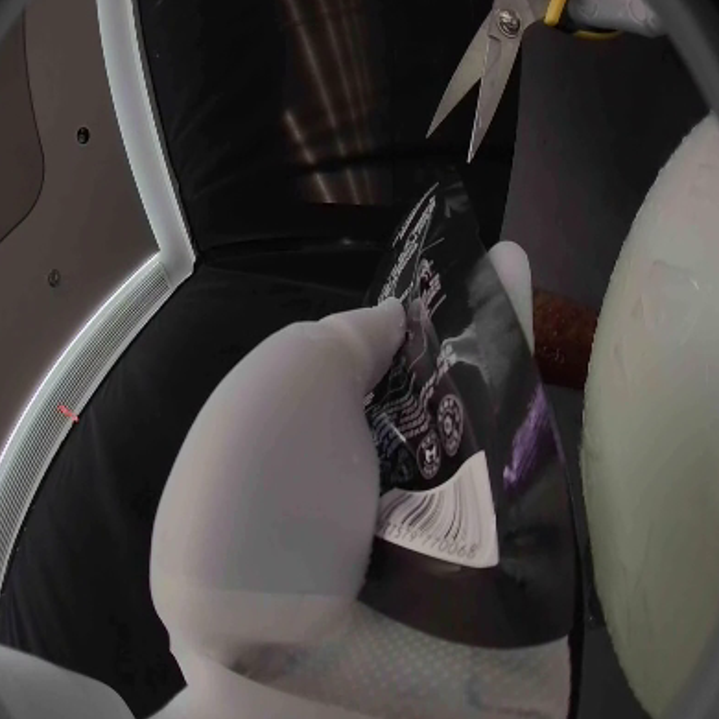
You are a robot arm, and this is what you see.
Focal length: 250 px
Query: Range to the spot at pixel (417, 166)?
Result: ~85.6 centimetres
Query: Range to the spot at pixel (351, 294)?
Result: ~99.7 centimetres
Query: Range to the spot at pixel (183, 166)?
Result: ~93.3 centimetres
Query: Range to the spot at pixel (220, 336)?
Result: ~88.5 centimetres
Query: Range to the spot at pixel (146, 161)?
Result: ~79.5 centimetres
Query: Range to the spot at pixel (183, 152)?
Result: ~88.4 centimetres
